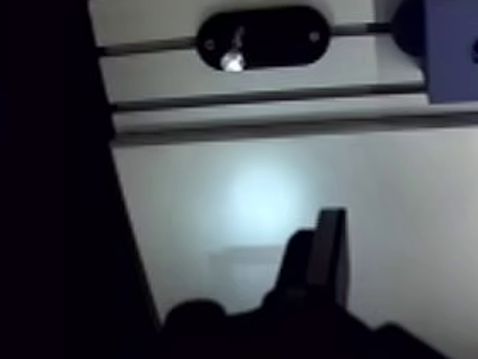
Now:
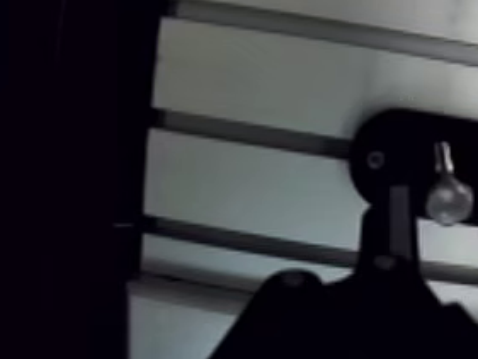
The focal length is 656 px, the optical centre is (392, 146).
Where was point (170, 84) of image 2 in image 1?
[102, 32]
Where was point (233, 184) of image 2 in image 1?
[148, 75]
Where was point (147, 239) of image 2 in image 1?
[114, 116]
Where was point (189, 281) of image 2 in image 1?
[141, 132]
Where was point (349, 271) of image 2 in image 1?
[219, 106]
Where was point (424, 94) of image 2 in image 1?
[228, 2]
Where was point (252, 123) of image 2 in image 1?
[148, 41]
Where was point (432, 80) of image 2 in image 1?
out of view
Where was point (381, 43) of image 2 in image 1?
out of view
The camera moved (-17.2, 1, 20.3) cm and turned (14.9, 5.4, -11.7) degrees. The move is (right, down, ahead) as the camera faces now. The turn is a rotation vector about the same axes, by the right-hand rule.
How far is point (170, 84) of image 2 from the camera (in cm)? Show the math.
In image 1: (102, 32)
Lens distortion: too large to triangulate
Estimated depth ≈ 27.4 cm
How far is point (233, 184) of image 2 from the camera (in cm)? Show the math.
In image 1: (148, 75)
Lens distortion: too large to triangulate
Estimated depth ≈ 28.4 cm
